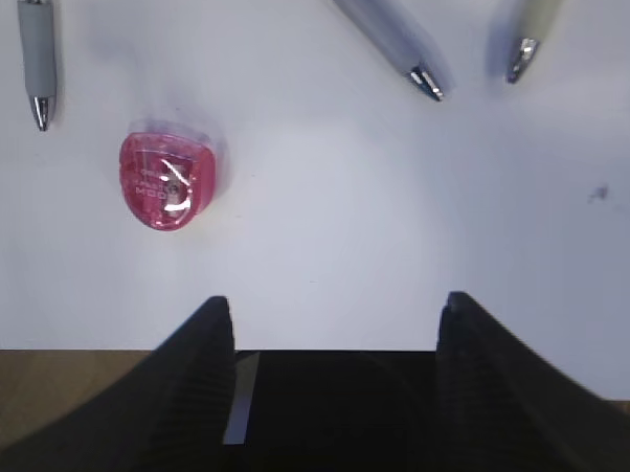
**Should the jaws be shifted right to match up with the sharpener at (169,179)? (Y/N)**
N.

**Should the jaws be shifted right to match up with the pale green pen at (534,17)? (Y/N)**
Y.

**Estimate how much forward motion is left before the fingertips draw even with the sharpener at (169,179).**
104 mm.

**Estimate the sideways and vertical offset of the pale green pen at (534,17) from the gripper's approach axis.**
Right 71 mm; up 57 mm.

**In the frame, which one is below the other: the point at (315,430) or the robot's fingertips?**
The point at (315,430).

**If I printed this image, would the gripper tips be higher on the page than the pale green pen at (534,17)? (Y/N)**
N.

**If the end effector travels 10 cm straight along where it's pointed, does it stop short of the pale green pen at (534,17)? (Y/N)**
N.

